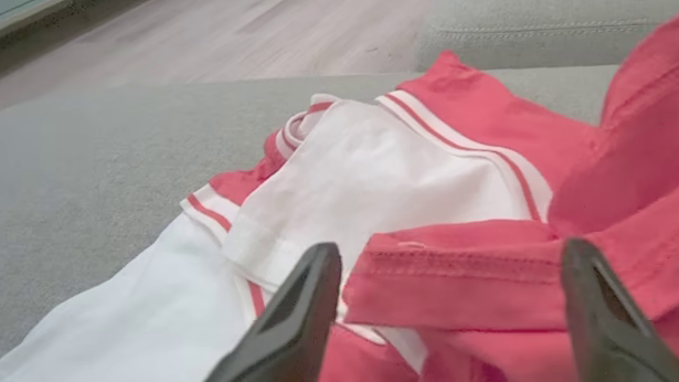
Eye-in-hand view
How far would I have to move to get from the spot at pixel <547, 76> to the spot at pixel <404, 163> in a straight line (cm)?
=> 17.2 centimetres
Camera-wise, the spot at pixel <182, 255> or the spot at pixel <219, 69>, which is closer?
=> The spot at pixel <182, 255>
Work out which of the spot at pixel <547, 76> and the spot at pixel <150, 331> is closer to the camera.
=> The spot at pixel <150, 331>
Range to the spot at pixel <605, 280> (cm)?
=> 8.4 centimetres
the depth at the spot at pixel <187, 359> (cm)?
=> 20.2 centimetres
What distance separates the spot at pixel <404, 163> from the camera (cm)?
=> 21.9 centimetres
